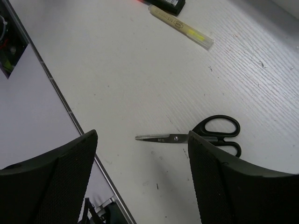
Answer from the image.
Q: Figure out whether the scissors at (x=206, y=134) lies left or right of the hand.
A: Right.
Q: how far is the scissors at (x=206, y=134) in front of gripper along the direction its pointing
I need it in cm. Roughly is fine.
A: 6 centimeters.
